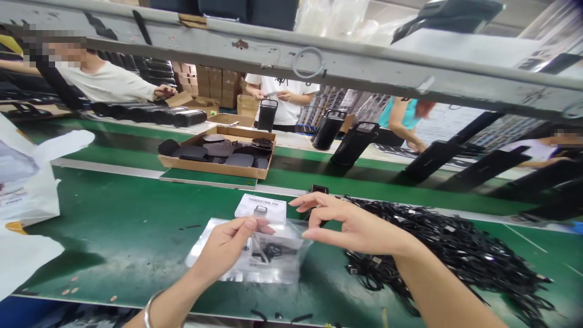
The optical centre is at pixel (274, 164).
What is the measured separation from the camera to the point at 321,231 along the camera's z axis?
0.168 m

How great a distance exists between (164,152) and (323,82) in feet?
2.190

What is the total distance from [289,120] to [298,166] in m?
0.434

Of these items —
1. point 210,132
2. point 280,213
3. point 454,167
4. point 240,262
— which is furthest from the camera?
point 454,167

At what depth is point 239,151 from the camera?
1.760ft

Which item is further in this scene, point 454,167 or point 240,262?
point 454,167

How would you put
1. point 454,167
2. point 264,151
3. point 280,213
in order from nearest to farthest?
point 280,213
point 264,151
point 454,167

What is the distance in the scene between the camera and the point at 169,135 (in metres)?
0.796

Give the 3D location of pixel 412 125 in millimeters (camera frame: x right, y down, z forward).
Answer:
(1018, -379, 1053)

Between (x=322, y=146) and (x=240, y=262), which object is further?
(x=322, y=146)

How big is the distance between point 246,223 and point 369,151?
1063 millimetres

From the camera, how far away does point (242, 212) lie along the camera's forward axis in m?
0.352

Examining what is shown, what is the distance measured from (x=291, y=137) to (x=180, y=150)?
71.1 cm

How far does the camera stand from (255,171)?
1.465 feet

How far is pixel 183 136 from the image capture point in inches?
31.75

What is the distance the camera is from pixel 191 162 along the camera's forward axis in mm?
437

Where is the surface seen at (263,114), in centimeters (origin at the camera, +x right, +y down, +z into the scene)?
(-6.9, -39.4, 85.9)

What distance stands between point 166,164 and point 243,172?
250mm

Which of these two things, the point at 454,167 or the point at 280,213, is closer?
the point at 280,213

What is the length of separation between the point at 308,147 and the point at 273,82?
578 millimetres

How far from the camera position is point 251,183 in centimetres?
46.0

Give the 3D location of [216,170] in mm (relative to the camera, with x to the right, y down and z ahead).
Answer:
(-182, 27, 443)

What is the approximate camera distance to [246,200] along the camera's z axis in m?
0.393
